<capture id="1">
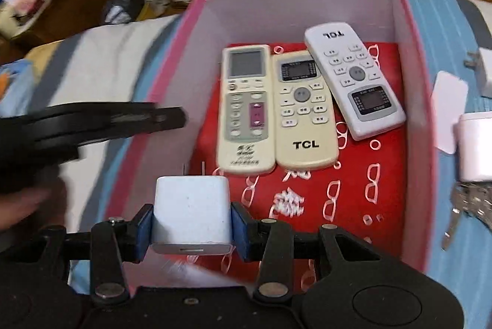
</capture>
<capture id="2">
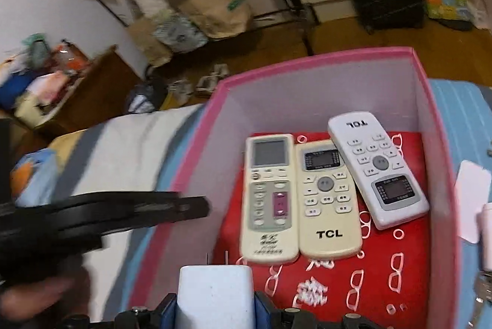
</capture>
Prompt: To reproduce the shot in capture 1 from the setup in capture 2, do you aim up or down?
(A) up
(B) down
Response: (B)

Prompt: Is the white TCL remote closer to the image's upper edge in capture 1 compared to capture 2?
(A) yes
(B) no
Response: (A)

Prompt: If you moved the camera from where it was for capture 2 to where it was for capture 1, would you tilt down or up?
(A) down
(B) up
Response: (A)

